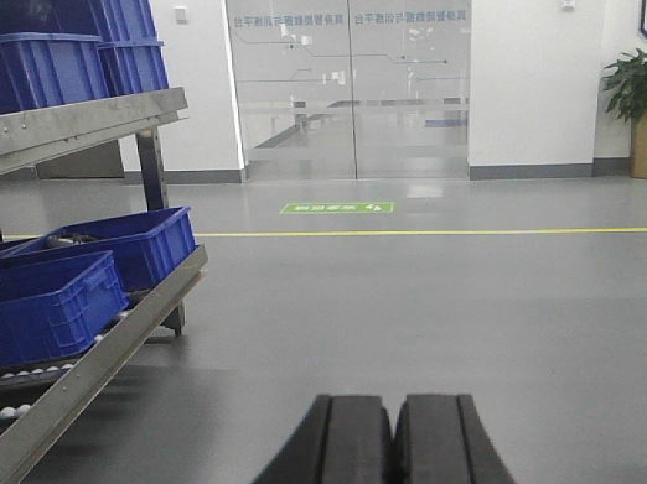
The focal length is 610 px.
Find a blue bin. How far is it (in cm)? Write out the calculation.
Pixel: (47, 69)
Opposite edges: (44, 34), (54, 105)
Size in pixels = sqrt((54 - 44)^2 + (105 - 34)^2) = 72 px
Physical size ≈ 14.4 cm
Distance from the camera = focal length * physical size / size in pixels = 610 * 14.4 / 72 = 122.0 cm
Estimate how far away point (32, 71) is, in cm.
124.2
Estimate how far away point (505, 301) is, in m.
2.481
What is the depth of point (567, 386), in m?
1.853
